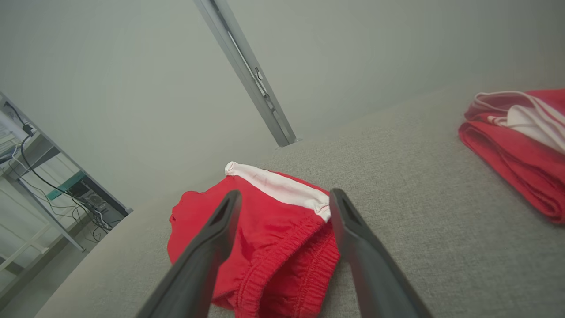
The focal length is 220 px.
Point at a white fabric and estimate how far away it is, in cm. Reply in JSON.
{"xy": [291, 192], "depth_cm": 22.6}
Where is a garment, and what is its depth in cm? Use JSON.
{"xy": [275, 272], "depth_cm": 13.7}
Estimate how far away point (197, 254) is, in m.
0.068
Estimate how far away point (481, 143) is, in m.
0.184
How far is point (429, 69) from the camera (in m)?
0.544
